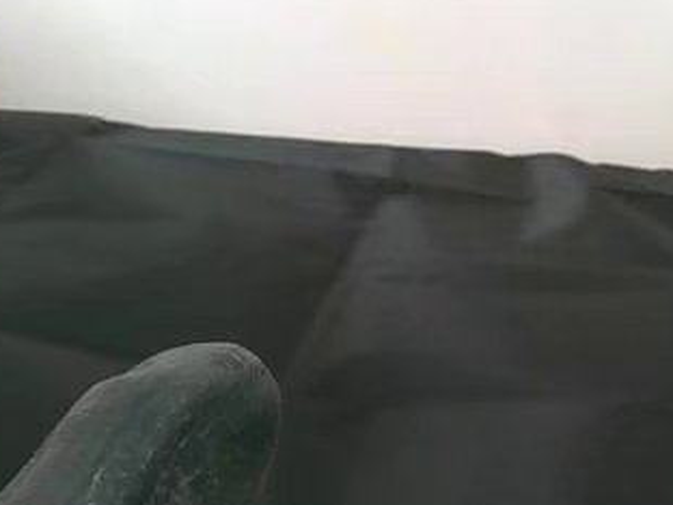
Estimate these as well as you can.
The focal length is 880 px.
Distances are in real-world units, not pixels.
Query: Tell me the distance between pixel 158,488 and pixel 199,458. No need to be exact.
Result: 9 millimetres
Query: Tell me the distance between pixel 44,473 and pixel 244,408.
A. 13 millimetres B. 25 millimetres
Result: B. 25 millimetres
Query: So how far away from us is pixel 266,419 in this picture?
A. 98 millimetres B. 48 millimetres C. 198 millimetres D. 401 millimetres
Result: A. 98 millimetres
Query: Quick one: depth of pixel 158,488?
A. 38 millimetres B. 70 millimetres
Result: B. 70 millimetres
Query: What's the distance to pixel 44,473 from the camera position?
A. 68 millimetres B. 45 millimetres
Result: A. 68 millimetres
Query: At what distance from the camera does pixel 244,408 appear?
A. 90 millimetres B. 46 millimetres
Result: A. 90 millimetres
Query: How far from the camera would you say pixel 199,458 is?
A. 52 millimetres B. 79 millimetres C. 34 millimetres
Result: B. 79 millimetres
